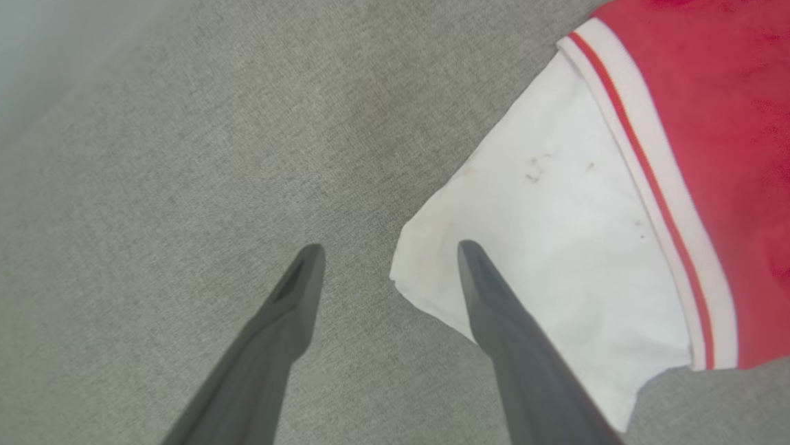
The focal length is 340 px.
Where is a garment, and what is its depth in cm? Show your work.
Location: (538, 197)
Endpoints: (467, 160), (689, 358)
Size in pixels = √((689 - 467)² + (358 - 160)²) = 297 px
Real size ≈ 13.7 cm
Distance from the camera = focal length · real size / size in pixels = 340 · 13.7 / 297 = 15.7 cm
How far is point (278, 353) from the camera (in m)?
0.074
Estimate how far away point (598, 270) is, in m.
0.149
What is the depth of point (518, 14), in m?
0.153
